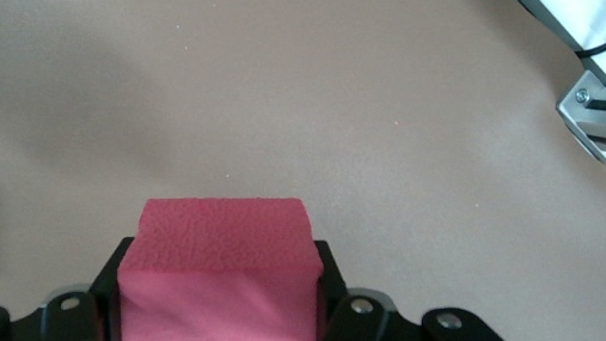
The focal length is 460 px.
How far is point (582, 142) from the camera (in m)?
0.378
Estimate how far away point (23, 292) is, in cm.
30.7
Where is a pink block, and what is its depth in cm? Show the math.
Location: (219, 274)
Opposite edges: (121, 291), (317, 291)
Apparent size = 317 - 121 = 196 px
Real size: about 5.3 cm
Distance = focal length * real size / apparent size = 460 * 5.3 / 196 = 12.4 cm
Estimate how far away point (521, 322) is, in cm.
38.7
